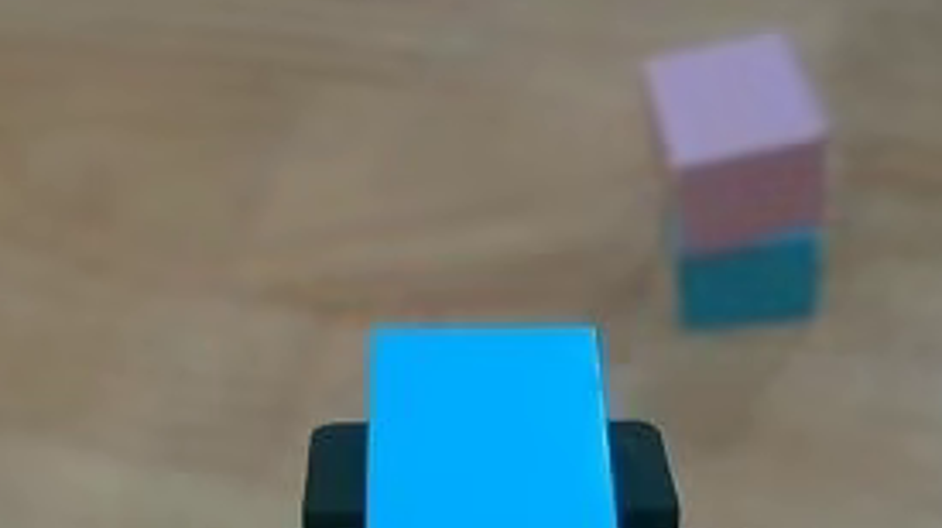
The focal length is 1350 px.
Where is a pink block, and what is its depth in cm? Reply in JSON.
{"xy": [741, 121], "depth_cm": 26.3}
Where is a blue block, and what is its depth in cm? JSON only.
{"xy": [491, 485], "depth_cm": 16.1}
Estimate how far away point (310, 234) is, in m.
0.344
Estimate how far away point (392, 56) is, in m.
0.382
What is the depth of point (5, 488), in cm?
31.1
